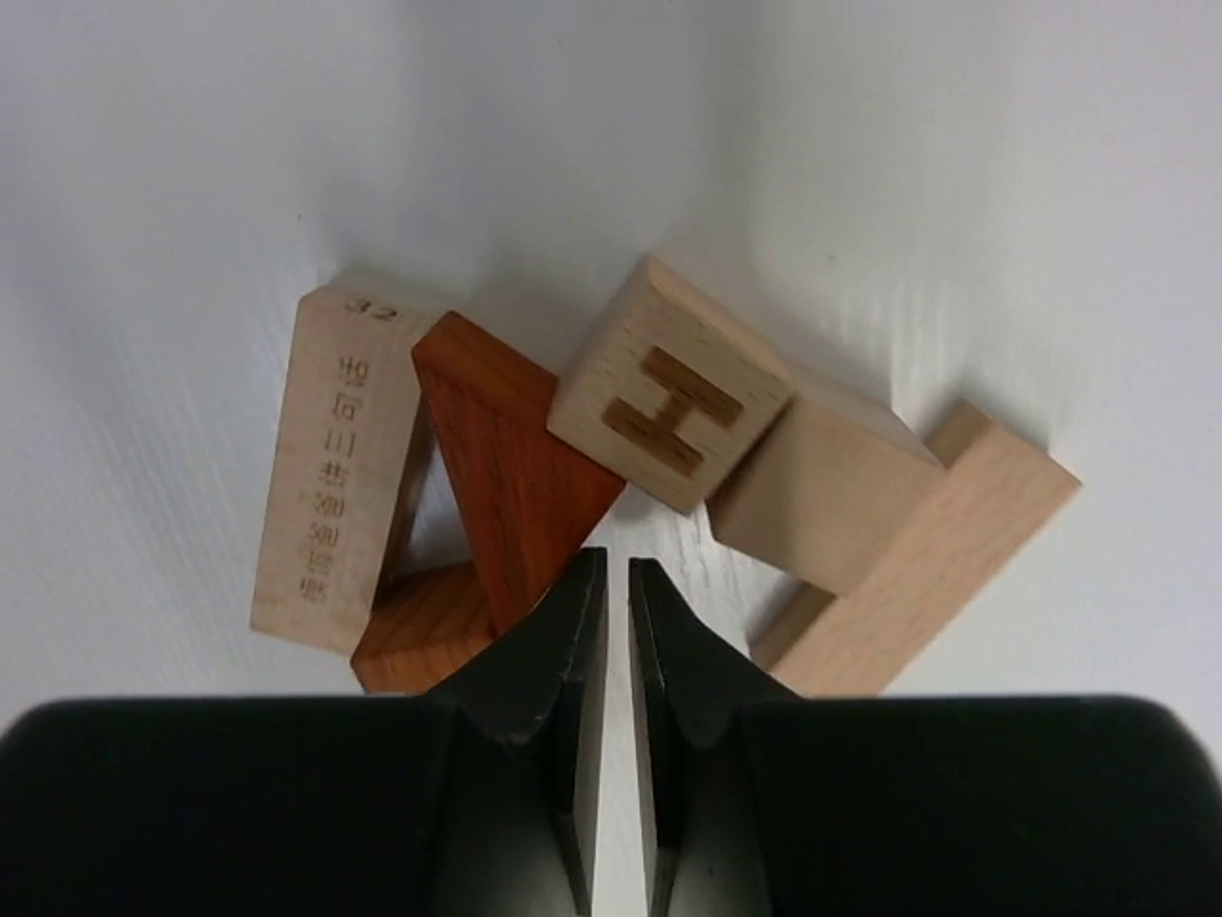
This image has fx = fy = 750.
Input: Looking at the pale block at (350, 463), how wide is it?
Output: About 2.6 centimetres across.
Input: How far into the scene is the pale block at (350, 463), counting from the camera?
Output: It's about 14.0 centimetres away.
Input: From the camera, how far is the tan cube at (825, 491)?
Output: It's 12.4 centimetres away.
